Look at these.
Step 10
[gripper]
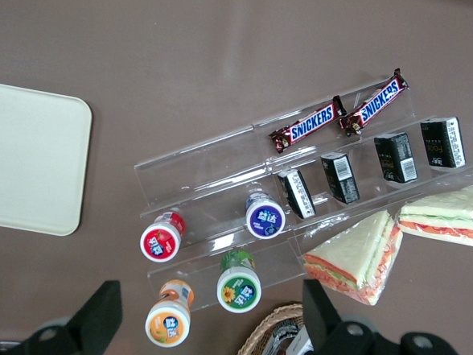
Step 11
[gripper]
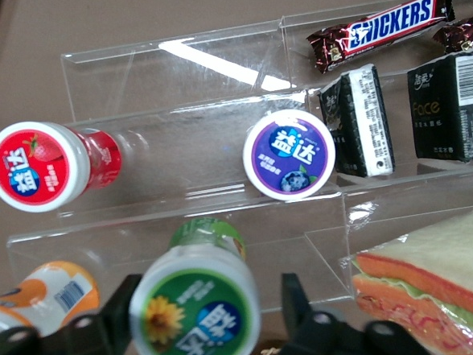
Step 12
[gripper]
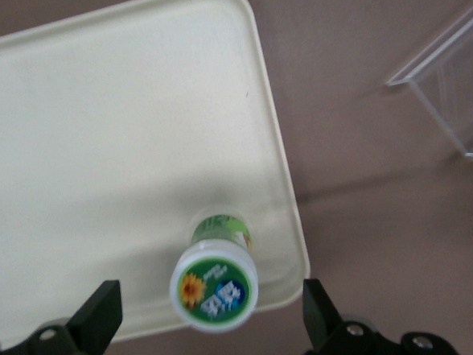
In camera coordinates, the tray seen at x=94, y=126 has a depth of 26.2 centimetres.
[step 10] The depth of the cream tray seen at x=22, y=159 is 58.0 centimetres.
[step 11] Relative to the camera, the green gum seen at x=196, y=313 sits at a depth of 12.5 centimetres.
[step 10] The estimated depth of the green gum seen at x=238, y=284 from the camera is 38.3 centimetres.
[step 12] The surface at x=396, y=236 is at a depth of 27.8 centimetres.
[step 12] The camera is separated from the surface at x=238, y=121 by 26.1 centimetres.
